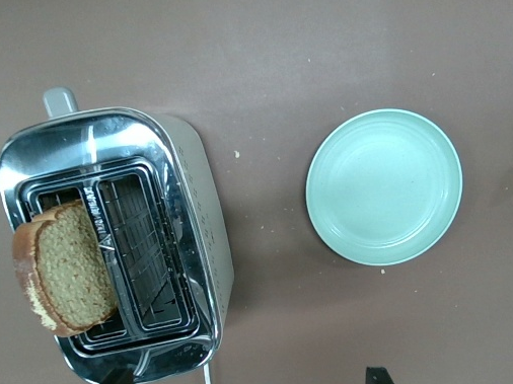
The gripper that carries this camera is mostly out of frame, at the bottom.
The arm's lateral step to align the jaws with the toaster at 193,213 is 6.1 centimeters to the left.
From the lens, the toaster at 193,213 is about 33.6 centimeters away.
In the wrist camera image, the vertical offset of the toaster at 193,213 from the gripper's pointing line is 5.9 centimeters up.
